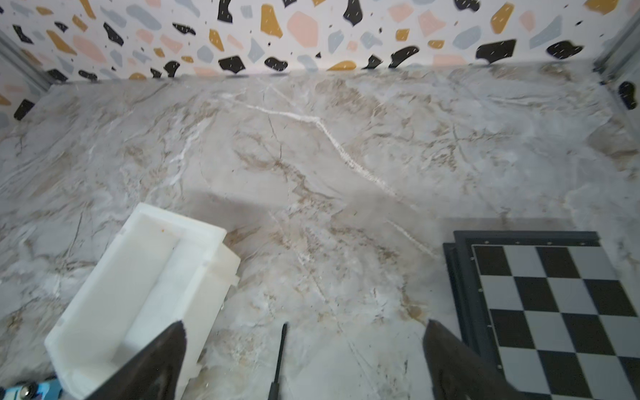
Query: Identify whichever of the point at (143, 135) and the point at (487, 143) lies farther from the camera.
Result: the point at (143, 135)
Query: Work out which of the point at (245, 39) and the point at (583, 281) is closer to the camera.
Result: the point at (583, 281)
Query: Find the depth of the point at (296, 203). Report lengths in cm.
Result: 33.6 centimetres
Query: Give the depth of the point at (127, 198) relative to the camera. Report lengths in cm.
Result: 37.3 centimetres
